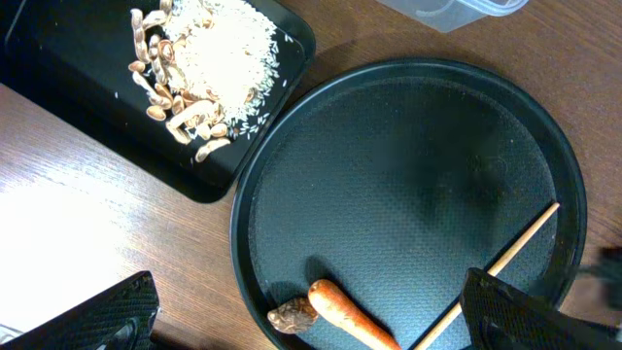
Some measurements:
(1) Suppose the planner mirrors the frame horizontally. Which side, right or left, holds the black bin located at (58, 107)?
Solution: Right.
(2) Where should a text box go to avoid covering the black bin located at (58, 107), left or right?
Solution: Right.
(3) Relative to the gripper in the camera image, which side does the orange carrot leave unoccupied, left or right?
Solution: Left.
